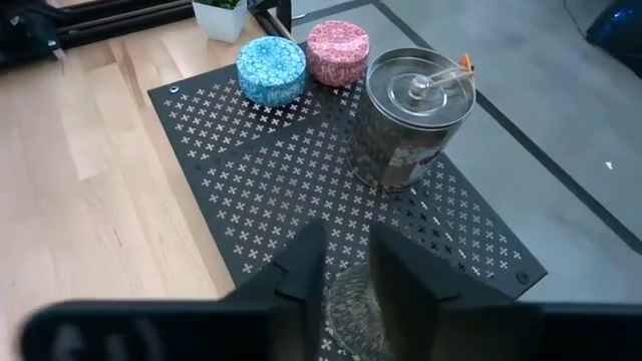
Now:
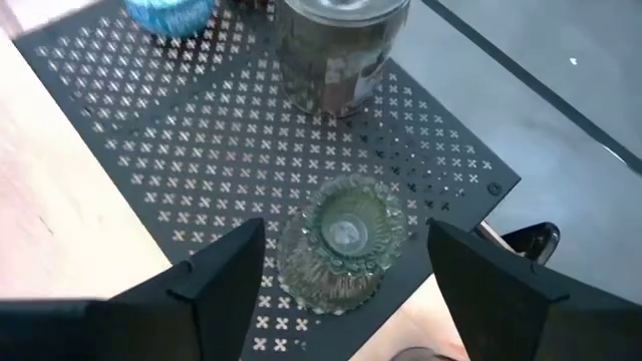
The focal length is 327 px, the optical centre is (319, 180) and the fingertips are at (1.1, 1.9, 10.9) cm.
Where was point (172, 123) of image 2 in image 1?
[247, 159]
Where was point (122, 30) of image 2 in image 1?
[228, 94]
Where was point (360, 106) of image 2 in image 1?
[411, 186]
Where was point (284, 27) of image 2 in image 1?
[364, 118]
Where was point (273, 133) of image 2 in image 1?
[335, 196]
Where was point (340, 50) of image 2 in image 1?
[408, 144]
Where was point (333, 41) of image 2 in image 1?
[403, 137]
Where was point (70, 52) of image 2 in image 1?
[188, 107]
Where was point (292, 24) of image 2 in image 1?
[371, 117]
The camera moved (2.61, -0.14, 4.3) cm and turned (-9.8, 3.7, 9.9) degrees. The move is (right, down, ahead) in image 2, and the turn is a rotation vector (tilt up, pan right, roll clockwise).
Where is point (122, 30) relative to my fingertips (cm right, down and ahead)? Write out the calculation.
Match in image 1: (228, 94)
Lens distortion: small
With the camera's turn undone = (228, 94) rotated by (9.8, -3.7, -9.9) degrees = (179, 49)
Parallax in x = 179 - 122 = 57 px
Pixels from centre = 179 - 319 = -140 px
Depth = (focal length × move right - pixels from centre × move ahead) / parallax = (327 × 2.61 - (-140) × 4.3) / 57 = (853.47 - (-602)) / 57 = 1455.47 / 57 = 25.5 cm
Right of the camera ≈ -15.5 cm
Down from the camera ≈ -11.9 cm
Offset = (right, down, depth) - fingertips = (-15.5, -11.9, 25.5) - (1.1, 1.9, 10.9) = (-16.6, -13.8, 14.6) cm
Is that point where the fingertips would close? no
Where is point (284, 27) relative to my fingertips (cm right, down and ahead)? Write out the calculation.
Match in image 1: (364, 118)
Lens distortion: small
With the camera's turn undone = (364, 118) rotated by (9.8, -3.7, -9.9) degrees = (328, 53)
Parallax in x = 328 - 284 = 44 px
Pixels from centre = 328 - 319 = 9 px
Depth = (focal length × move right - pixels from centre × move ahead) / parallax = (327 × 2.61 - 9 × 4.3) / 44 = (853.47 - 38.7) / 44 = 814.77 / 44 = 18.5 cm
Right of the camera = (x - centre x) × depth / focal length = (284 - 319) × 18.5 / 327 = -2.0 cm
Down from the camera = (y - centre y) × depth / focal length = (27 - 180) × 18.5 / 327 = -8.7 cm
Offset = (right, down, depth) - fingertips = (-2.0, -8.7, 18.5) - (1.1, 1.9, 10.9) = (-3.1, -10.6, 7.6) cm
Is that point where the fingertips would close? no
